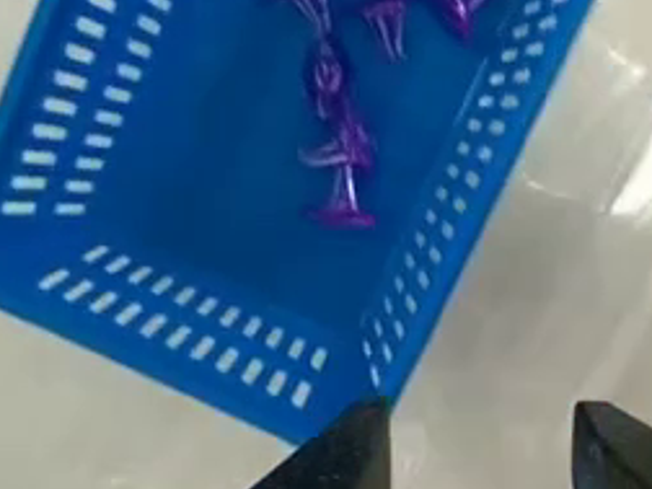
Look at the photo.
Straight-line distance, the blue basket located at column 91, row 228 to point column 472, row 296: 11.3 centimeters.
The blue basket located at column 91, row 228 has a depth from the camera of 25.0 centimeters.
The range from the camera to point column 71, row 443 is 27.1 centimeters.
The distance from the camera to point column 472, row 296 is 25.2 centimeters.
